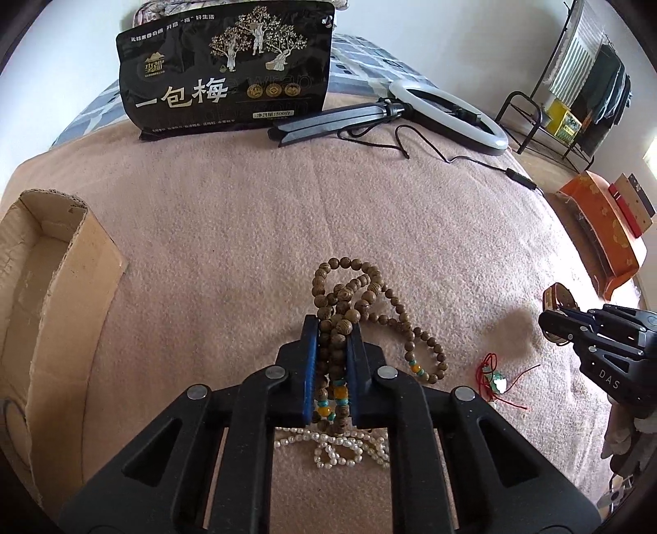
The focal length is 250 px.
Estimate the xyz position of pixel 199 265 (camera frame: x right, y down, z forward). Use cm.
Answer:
(-9.0, 0.5, 16.0)

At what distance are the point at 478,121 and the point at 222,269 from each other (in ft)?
1.74

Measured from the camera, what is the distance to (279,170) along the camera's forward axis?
22.3cm

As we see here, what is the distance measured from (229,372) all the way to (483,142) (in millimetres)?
431

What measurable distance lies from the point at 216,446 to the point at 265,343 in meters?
0.09

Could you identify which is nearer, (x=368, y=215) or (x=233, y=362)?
(x=233, y=362)

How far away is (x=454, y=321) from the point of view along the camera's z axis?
0.551 ft

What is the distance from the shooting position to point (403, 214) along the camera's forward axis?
218mm

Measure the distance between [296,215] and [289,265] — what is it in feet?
0.15

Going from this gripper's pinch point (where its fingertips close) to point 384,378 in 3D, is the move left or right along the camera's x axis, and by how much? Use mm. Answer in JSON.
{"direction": "right", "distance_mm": 18}

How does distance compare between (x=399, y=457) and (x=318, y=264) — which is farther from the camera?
(x=318, y=264)

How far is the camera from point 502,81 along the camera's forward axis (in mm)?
1204

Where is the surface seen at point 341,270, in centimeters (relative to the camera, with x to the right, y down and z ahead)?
(0.9, 0.8, 17.6)

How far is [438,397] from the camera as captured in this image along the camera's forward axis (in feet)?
0.22

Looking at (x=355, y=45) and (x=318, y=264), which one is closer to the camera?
(x=318, y=264)

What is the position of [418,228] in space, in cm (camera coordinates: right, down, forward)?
(7.8, -2.7, 21.2)

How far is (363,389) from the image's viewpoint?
70mm

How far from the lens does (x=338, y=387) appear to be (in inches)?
4.02

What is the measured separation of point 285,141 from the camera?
23.5 cm

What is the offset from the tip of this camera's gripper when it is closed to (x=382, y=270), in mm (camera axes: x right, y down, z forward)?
(39, -27, 51)

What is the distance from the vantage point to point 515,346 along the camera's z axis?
163 millimetres

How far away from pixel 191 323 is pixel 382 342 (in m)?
0.12

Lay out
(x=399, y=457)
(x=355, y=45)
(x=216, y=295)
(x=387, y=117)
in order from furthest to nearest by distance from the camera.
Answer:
(x=355, y=45)
(x=387, y=117)
(x=216, y=295)
(x=399, y=457)

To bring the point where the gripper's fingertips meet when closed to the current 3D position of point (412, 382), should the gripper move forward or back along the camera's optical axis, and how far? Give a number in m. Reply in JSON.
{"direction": "back", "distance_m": 0.061}

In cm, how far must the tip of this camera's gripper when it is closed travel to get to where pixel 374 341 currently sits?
4.1

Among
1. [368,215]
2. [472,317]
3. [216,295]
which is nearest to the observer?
[216,295]

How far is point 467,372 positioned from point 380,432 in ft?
0.25
